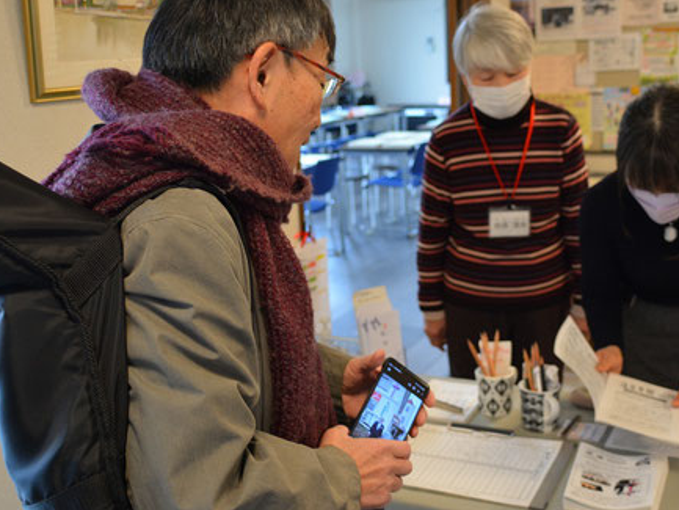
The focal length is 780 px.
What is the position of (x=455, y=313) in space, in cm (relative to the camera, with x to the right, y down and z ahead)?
(35, 18, 237)

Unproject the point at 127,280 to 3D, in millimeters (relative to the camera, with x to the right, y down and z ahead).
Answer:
(-199, 23, 745)

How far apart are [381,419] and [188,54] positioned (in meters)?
0.59

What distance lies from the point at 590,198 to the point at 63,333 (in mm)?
1411

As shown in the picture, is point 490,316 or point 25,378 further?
point 490,316

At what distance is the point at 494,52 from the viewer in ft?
7.28

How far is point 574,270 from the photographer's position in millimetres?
2333

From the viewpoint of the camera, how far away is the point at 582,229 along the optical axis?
1.84 meters

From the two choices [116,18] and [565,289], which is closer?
[116,18]

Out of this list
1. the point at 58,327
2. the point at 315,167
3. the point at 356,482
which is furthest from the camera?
the point at 315,167

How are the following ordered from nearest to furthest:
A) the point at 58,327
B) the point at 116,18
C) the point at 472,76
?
the point at 58,327, the point at 116,18, the point at 472,76

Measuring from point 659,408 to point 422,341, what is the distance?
3.02 metres

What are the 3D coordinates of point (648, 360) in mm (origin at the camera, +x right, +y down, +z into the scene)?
(736, 251, 1835)

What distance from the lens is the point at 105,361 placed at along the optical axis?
0.72 metres

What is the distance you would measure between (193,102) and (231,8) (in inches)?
4.6

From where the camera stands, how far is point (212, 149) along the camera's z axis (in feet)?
2.68

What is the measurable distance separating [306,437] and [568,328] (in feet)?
2.62

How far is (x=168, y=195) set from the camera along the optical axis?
0.78m

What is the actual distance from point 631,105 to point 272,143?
1.02 m

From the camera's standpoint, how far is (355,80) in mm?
11261

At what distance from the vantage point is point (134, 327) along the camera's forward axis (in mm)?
749

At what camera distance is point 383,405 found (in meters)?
1.17

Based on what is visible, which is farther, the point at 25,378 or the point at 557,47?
the point at 557,47
